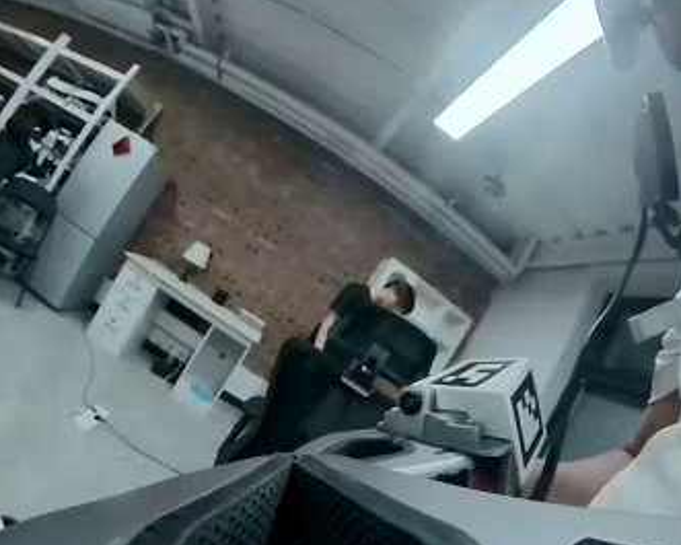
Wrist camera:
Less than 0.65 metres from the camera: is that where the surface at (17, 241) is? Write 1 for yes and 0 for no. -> 0
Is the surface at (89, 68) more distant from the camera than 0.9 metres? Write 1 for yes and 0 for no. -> 1
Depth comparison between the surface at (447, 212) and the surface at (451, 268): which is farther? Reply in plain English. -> That would be the surface at (451, 268).
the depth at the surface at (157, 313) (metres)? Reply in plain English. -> The depth is 2.18 metres.
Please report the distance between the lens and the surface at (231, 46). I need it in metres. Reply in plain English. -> It's 2.37 metres away.
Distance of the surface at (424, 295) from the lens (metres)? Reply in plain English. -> The camera is 2.64 metres from the surface at (424, 295).
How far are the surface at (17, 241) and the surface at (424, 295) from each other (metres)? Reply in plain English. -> They're about 3.03 metres apart.
